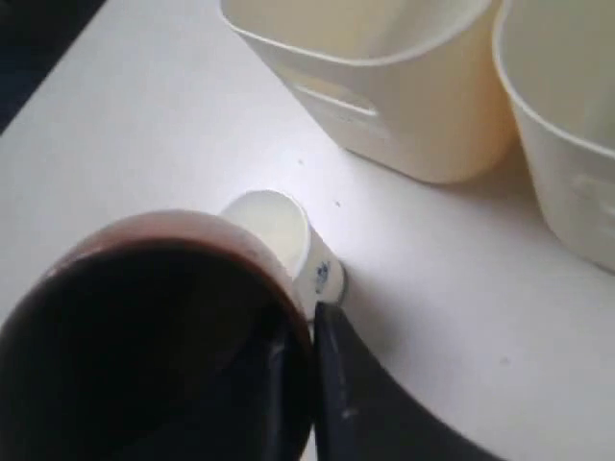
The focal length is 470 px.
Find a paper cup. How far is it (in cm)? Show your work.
Pixel: (286, 229)
Endpoints: (246, 193), (337, 302)
Size in the image = √((337 - 246)² + (302 - 193)²) = 142 px
Actual size ≈ 9.7 cm
Distance = focal length × actual size / size in the image = 470 × 9.7 / 142 = 32.1 cm
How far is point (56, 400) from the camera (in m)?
0.113
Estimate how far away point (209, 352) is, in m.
0.137
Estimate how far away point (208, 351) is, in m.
0.137
